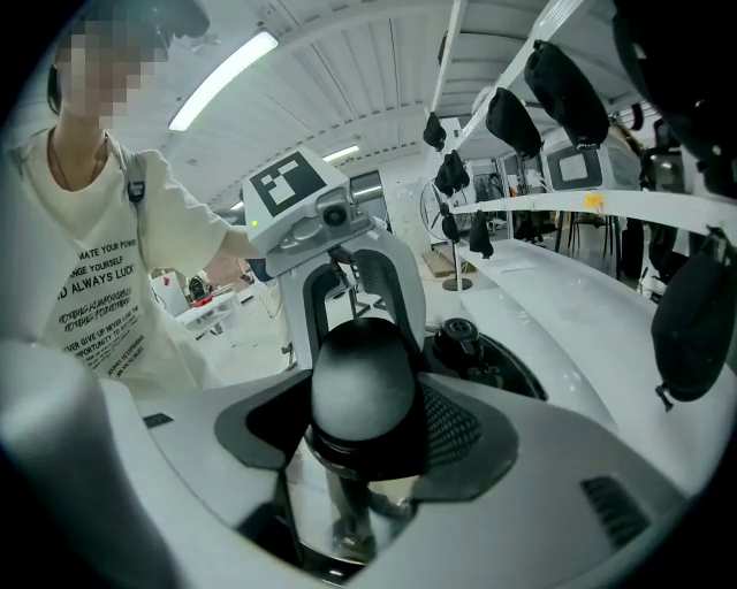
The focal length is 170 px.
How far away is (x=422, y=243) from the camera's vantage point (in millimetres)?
4194

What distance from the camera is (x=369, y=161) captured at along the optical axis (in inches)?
156.40

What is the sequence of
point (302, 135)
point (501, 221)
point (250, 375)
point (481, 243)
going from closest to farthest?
point (481, 243), point (250, 375), point (302, 135), point (501, 221)

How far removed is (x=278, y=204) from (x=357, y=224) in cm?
6.7

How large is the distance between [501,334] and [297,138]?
383.6 cm

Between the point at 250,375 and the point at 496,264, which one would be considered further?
the point at 250,375

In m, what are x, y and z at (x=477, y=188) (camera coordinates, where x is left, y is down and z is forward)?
(-2.924, -2.651, 3.707)

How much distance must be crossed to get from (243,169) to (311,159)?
415.1 centimetres

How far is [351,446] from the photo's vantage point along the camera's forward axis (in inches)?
2.33

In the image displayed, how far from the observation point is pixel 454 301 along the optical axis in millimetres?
1958

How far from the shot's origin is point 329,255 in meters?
0.147

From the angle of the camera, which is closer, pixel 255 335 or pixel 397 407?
pixel 397 407

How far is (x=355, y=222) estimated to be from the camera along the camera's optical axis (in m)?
0.137

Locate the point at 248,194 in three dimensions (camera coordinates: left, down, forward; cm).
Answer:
(10.0, -8.1, 12.2)

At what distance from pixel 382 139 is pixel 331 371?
14.943 ft

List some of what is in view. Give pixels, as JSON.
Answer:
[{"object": "lid", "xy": [513, 374]}, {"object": "valve knob", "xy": [460, 335]}]

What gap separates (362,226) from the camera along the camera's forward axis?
0.465 feet

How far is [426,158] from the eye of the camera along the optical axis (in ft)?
11.995
